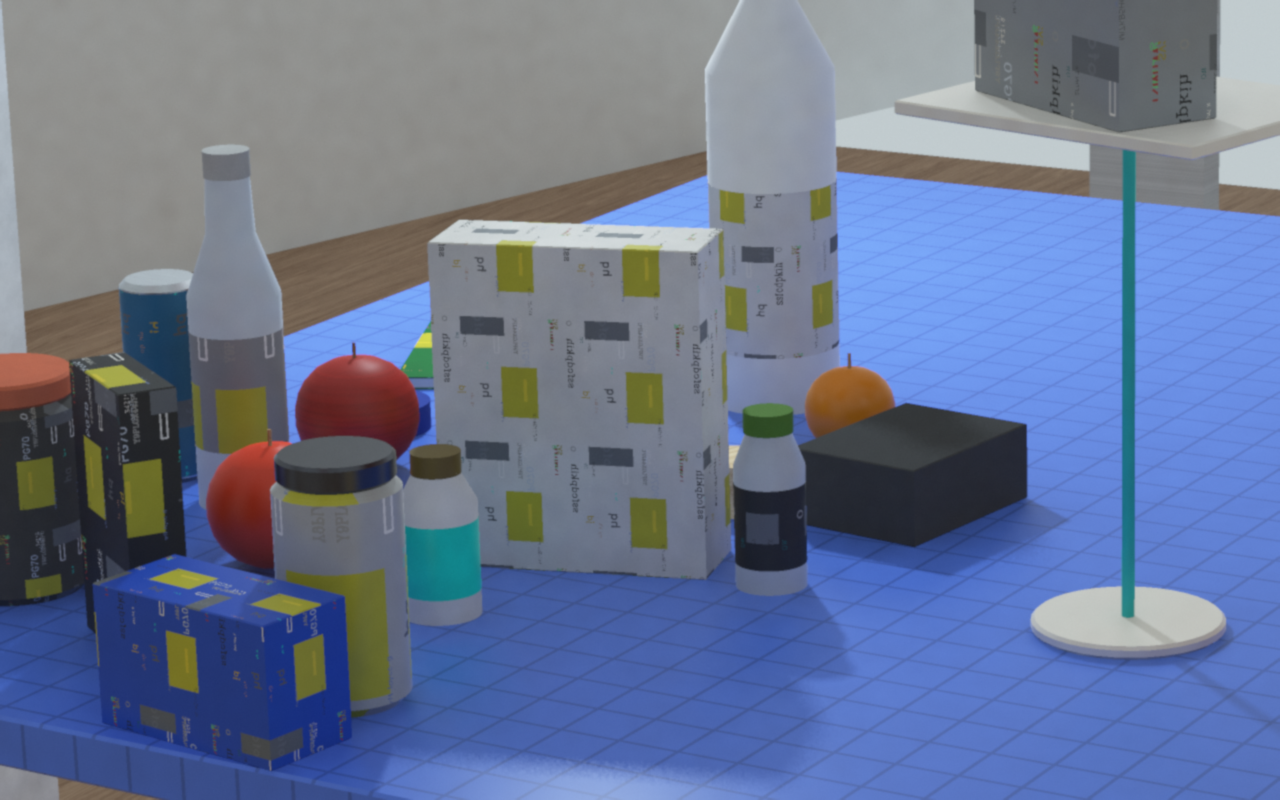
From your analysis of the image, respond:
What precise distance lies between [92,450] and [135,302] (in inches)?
12.69

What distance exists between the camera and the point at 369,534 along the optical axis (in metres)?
2.196

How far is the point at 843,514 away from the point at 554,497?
190 millimetres

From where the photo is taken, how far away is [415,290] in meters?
3.158

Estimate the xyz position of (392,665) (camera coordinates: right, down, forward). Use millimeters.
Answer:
(-135, 145, 2223)

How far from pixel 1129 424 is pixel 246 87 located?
462.8 cm

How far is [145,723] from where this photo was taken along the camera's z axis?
2204mm

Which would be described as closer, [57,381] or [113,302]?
[57,381]

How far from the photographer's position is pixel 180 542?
230.3 cm

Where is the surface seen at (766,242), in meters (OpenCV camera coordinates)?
(0.085, -0.106, 2.751)

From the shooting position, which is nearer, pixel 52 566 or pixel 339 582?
pixel 339 582

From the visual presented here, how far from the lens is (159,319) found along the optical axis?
2.634 meters

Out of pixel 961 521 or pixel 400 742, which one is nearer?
pixel 400 742

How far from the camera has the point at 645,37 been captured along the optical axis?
7424mm

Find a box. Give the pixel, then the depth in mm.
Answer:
(223, 661), 2152 mm

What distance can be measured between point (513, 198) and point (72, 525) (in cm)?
483.3

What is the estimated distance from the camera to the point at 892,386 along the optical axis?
2847mm

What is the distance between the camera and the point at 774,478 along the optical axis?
7.833ft
